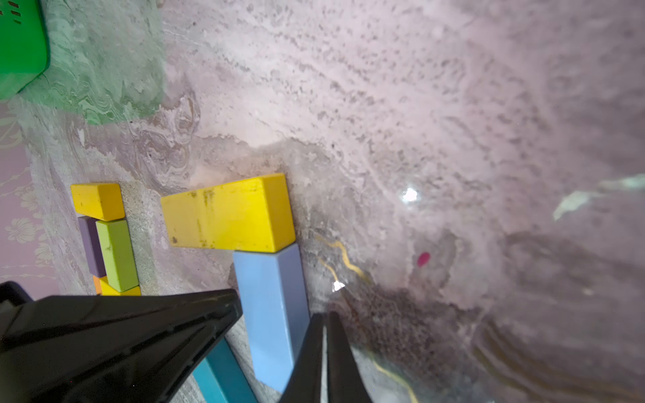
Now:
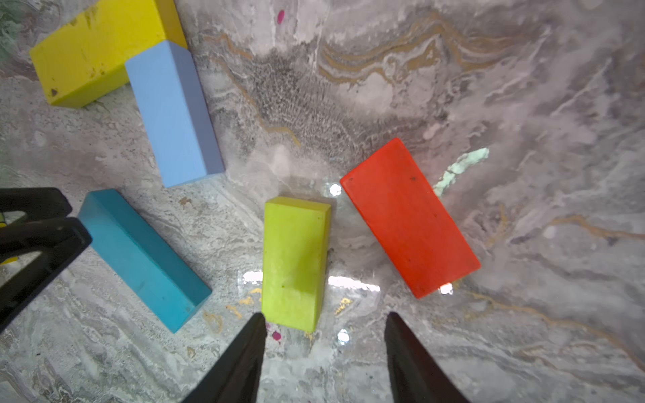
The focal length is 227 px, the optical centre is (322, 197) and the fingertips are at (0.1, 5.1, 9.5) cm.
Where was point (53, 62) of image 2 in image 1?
[176, 217]
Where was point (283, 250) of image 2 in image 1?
out of view
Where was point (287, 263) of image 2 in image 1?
out of view
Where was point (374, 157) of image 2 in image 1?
out of view
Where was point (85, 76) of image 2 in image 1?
[198, 242]
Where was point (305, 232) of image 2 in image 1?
out of view
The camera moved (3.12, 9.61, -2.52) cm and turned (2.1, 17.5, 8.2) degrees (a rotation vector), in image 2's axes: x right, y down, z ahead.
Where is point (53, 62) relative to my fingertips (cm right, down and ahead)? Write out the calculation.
Match in image 1: (176, 217)
Lens distortion: small
Without the rotation = (176, 217) rotated by (-2.1, -17.5, -8.2) degrees = (55, 266)
Disparity in y = 266 − 62 = 204 px
Pixels from centre = 266 − 197 = 69 px
Depth = (focal length × move down − pixels from centre × move ahead) / disparity = (227 × 9.61 − 69 × (-2.52)) / 204 = (2181.47 − (-173.88)) / 204 = 2355.35 / 204 = 11.5 cm
Right of the camera ≈ -13.7 cm
Down from the camera ≈ -6.4 cm
Offset = (right, down, depth) − fingertips = (-13.7, -6.4, 11.5) − (0.1, 5.1, 9.5) = (-13.8, -11.5, 2.0) cm
Between the fingers? no
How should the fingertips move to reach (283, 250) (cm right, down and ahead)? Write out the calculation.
Match in image 1: out of view, so can't triangulate
Depth by eye ≈ 11.1 cm
Right of the camera ≈ -1.9 cm
Down from the camera ≈ 2.4 cm
Offset = (right, down, depth) − fingertips = (-1.9, 2.4, 11.1) − (0.1, 5.1, 9.5) = (-2.0, -2.7, 1.6) cm
Between the fingers? no
